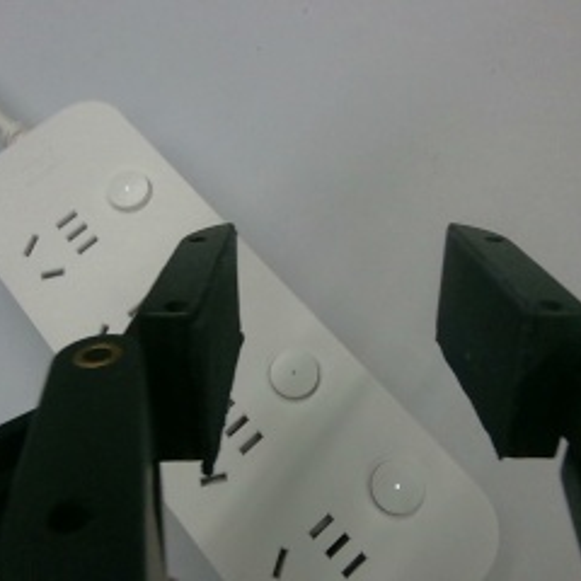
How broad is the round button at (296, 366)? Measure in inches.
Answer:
0.5 inches
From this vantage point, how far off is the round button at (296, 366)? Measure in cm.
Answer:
15.1 centimetres
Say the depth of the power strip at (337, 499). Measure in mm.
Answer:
140 millimetres
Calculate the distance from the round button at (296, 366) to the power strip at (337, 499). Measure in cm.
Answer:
3.7 centimetres
